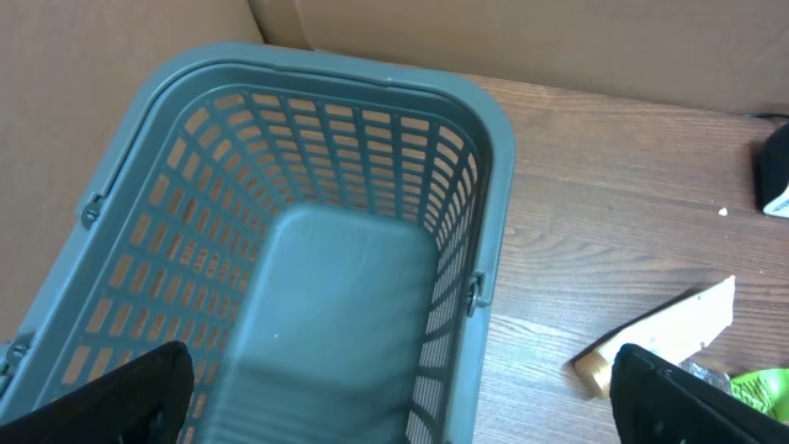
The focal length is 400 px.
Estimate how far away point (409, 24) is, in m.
0.622
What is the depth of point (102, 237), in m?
0.270
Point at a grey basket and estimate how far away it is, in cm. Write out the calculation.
Pixel: (480, 136)
Opposite edges: (72, 233), (497, 267)
Size in pixels = sqrt((497 - 72)^2 + (267 - 233)^2) = 426 px
True size ≈ 27.4 cm
Distance from the camera = focal length * true size / size in pixels = 400 * 27.4 / 426 = 25.7 cm
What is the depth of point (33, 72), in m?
0.372
